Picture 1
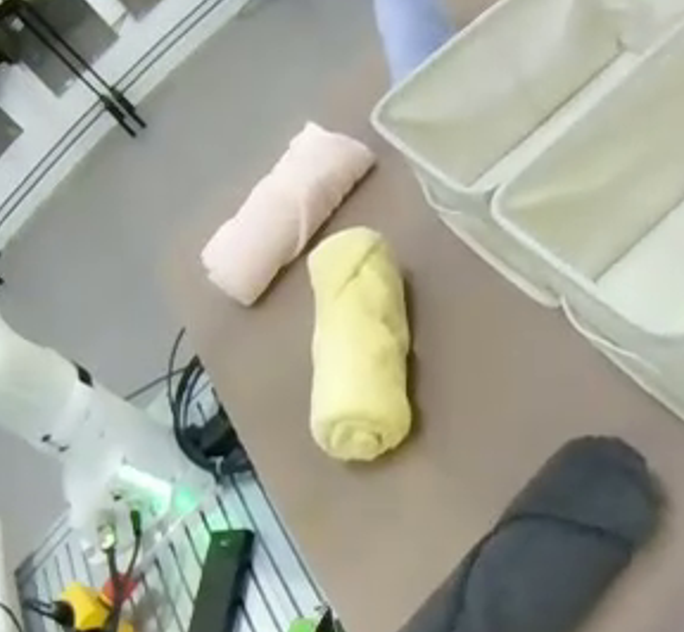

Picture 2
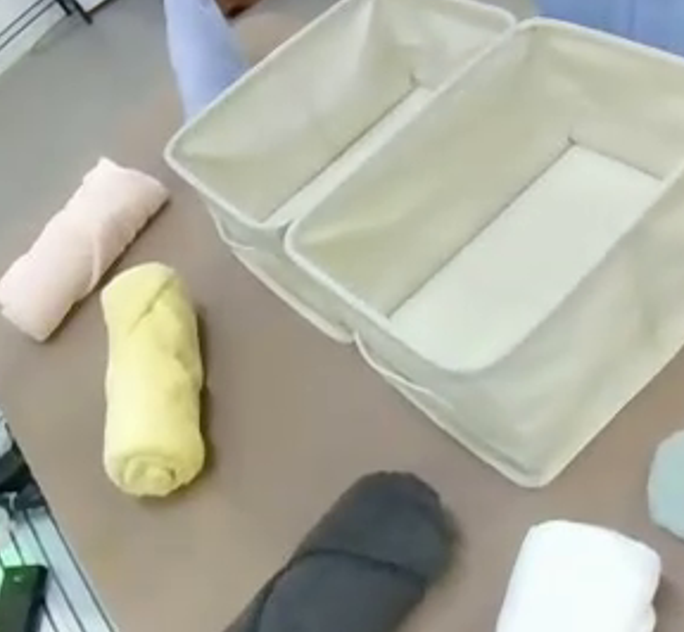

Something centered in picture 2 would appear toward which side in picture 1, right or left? right
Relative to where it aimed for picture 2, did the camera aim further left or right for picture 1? left
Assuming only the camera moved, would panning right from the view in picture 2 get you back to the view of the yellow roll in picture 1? no
